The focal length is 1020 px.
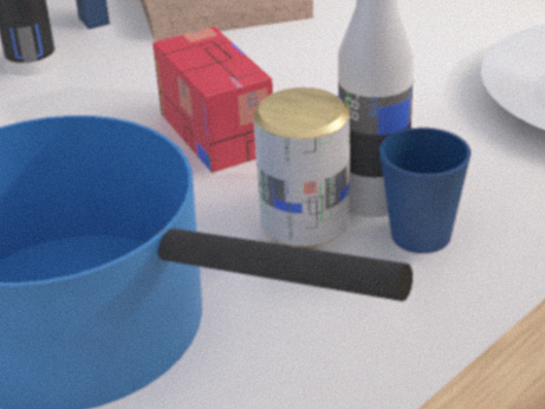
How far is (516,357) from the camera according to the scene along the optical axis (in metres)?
0.231

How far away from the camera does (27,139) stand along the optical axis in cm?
77.8

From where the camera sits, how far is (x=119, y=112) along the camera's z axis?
1003mm

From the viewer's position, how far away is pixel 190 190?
0.687 meters

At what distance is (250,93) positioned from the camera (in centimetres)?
88.3

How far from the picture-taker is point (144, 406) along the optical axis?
68.5cm

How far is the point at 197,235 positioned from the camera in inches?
25.21

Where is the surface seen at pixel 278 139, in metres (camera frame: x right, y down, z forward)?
(0.004, -0.049, 0.759)

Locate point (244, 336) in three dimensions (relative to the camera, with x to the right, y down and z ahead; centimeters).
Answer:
(-2.0, 9.5, 73.7)

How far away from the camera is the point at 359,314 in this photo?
0.750m

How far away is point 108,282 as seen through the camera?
2.074 ft

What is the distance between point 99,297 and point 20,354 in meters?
0.066

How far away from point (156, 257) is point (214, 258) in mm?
46

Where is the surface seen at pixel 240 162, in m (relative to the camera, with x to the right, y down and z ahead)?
(-0.029, -0.038, 0.917)
